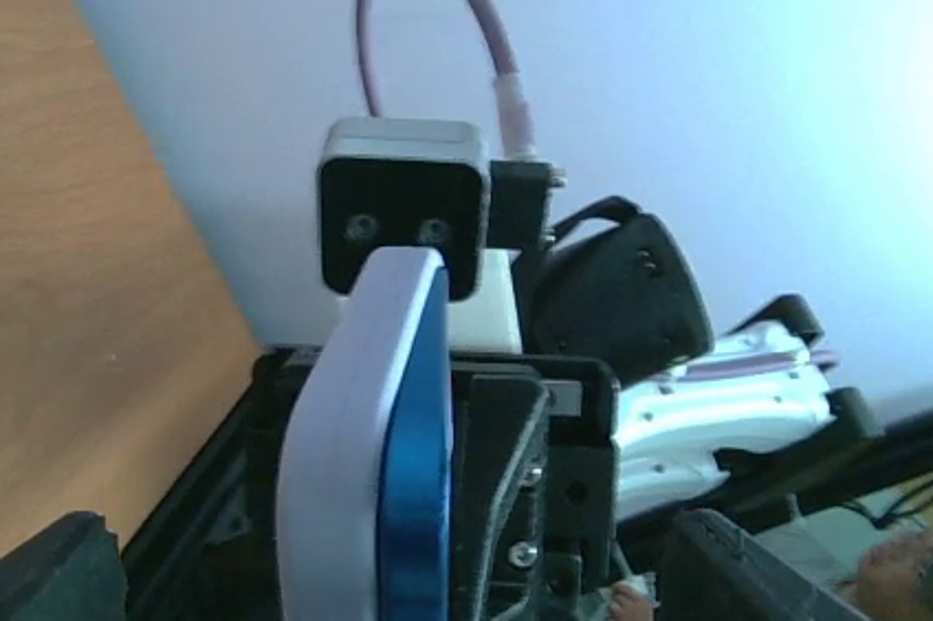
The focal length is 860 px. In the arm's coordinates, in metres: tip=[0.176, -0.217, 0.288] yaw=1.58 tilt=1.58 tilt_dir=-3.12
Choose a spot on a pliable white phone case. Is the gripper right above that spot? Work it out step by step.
Pliable white phone case: at (333, 445)
Where the gripper would land: (390, 564)
Gap right in the image ~ -0.014 m
Gap up in the image ~ 0.005 m
Image right, in the arm's axes = (cos(yaw), sin(yaw)) = (cos(1.58), sin(1.58)) = (-0.009, 1.000)
Image up, in the arm's axes = (-sin(yaw), cos(yaw)) = (-1.000, -0.009)
Move = gap right * image right + gap up * image up = -0.014 * (-0.009, 1.000) + 0.005 * (-1.000, -0.009) = (-0.005, -0.014) m
New position = tip + move = (0.176, -0.217) + (-0.005, -0.014) = (0.171, -0.231) m
Distance to move = sqrt((-0.005)**2 + (-0.014)**2) = 0.015 m
Lined up (within 0.02 m)? 0.015 < 0.02, so yes
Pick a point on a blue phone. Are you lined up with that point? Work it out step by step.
Blue phone: at (412, 523)
Where the gripper would land: (390, 564)
Gap right in the image ~ -0.004 m
Gap up in the image ~ 0.000 m
Image right, in the arm's axes = (cos(yaw), sin(yaw)) = (cos(1.58), sin(1.58)) = (-0.009, 1.000)
Image up, in the arm's axes = (-sin(yaw), cos(yaw)) = (-1.000, -0.009)
Move = gap right * image right + gap up * image up = -0.004 * (-0.009, 1.000) + 0.000 * (-1.000, -0.009) = (0.000, -0.004) m
New position = tip + move = (0.176, -0.217) + (0.000, -0.004) = (0.176, -0.221) m
Distance to move = sqrt(0.000**2 + (-0.004)**2) = 0.004 m
Lined up (within 0.02 m)? 0.004 < 0.02, so yes
